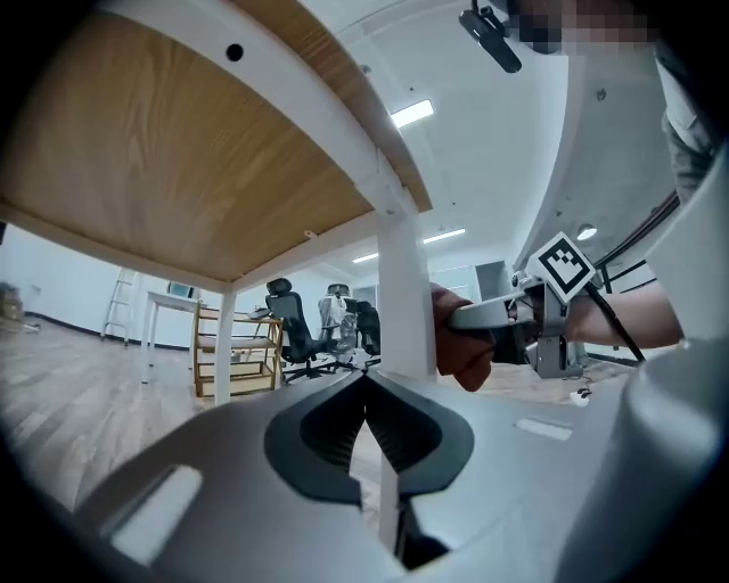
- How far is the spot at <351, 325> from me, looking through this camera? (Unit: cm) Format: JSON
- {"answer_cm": 221.8}
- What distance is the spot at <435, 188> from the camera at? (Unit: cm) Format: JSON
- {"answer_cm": 355.7}
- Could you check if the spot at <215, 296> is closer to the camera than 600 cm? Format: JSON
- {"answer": true}
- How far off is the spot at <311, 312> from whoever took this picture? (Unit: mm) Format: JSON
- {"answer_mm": 4971}
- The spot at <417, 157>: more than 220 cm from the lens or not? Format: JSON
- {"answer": true}
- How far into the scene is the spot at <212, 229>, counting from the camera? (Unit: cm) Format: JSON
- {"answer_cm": 27.0}
